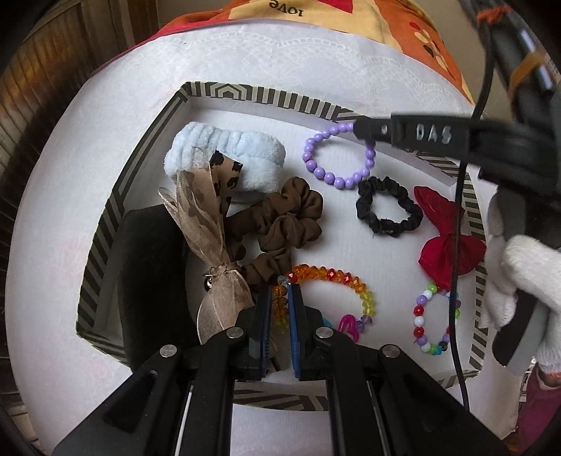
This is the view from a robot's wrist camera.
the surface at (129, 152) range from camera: 15.9cm
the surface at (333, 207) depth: 16.9cm
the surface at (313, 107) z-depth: 17.0cm
